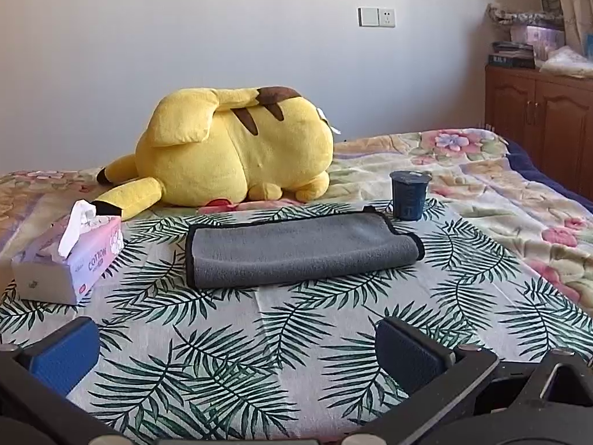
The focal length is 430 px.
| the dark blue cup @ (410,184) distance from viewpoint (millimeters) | 604 |
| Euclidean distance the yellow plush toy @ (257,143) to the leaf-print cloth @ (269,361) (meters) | 0.497 |
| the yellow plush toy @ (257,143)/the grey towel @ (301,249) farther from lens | yellow plush toy |
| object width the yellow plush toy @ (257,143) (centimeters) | 20.7 |
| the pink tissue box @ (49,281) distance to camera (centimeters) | 44.4 |
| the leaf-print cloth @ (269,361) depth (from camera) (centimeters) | 35.4 |
